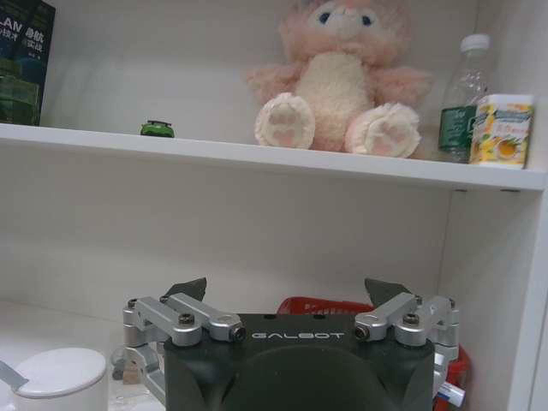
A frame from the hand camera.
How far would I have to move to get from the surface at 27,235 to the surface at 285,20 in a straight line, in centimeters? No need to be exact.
65
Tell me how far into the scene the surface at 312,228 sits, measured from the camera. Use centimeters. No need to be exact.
59
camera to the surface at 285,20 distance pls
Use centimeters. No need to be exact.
50
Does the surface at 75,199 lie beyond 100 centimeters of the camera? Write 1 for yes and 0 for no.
0
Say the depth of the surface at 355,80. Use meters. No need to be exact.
0.44
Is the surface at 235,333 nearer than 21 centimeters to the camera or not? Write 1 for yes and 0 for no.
1
